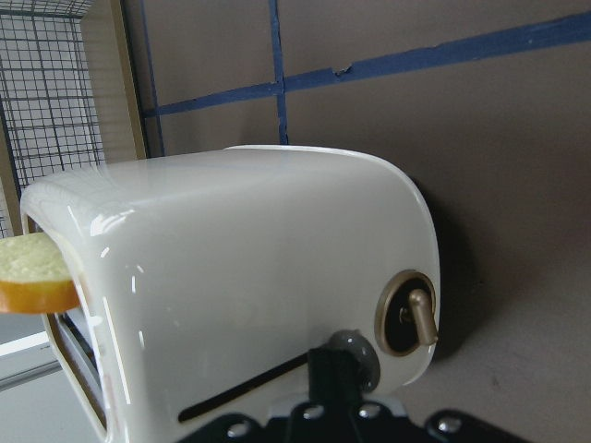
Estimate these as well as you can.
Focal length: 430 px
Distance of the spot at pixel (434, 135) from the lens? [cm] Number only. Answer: 21.4
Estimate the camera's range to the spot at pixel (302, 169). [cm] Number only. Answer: 20.3
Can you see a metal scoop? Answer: no
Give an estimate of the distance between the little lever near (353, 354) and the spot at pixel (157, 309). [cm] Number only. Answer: 7.0
